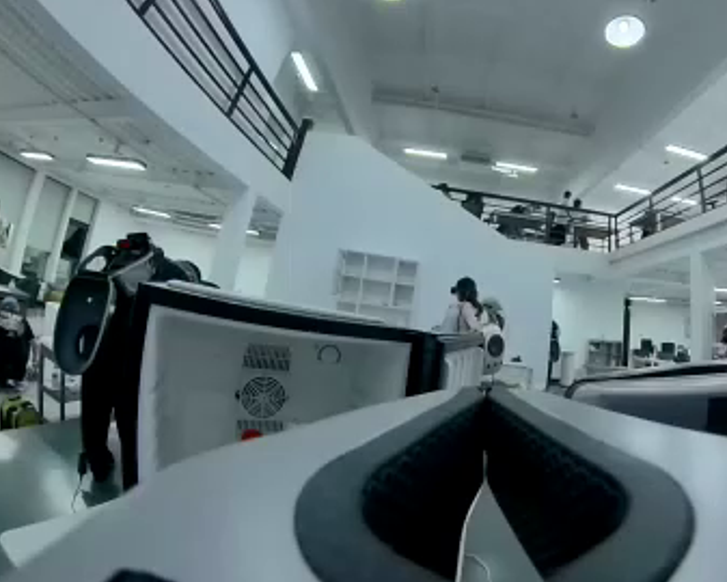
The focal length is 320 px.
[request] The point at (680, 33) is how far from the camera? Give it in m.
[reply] Roughly 1.9 meters
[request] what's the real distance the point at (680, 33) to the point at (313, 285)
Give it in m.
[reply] Roughly 5.8 meters
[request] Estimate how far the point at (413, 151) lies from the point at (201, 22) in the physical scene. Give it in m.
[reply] Roughly 4.7 meters
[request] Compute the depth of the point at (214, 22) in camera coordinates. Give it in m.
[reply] Roughly 2.6 meters
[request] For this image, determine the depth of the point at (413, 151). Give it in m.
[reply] Roughly 6.3 meters
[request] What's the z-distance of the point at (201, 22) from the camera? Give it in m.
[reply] Roughly 2.5 meters
